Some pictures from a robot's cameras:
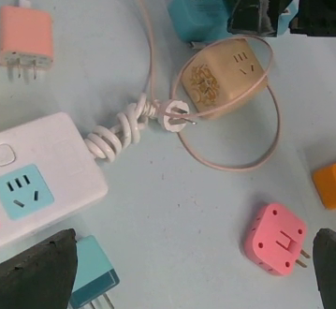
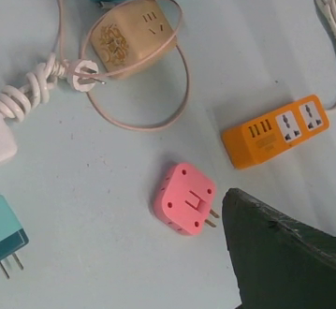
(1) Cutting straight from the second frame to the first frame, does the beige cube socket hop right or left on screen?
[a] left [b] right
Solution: b
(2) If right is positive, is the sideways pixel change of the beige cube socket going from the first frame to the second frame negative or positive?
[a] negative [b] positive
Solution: a
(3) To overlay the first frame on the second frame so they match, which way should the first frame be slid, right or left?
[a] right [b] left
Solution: b
